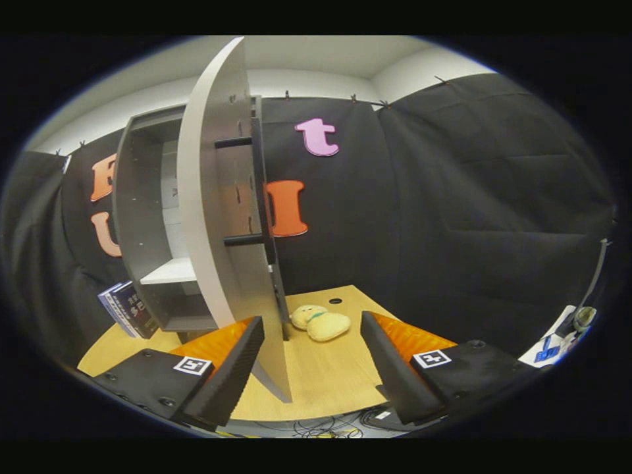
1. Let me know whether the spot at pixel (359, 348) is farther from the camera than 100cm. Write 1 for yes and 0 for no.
0
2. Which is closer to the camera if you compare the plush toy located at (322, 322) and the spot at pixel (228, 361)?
the spot at pixel (228, 361)
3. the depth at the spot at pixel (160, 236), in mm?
about 610mm
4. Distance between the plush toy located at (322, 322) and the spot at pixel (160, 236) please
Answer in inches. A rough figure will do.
about 25in
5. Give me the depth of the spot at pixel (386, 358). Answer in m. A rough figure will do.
about 0.09m
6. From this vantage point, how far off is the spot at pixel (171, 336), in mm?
about 595mm
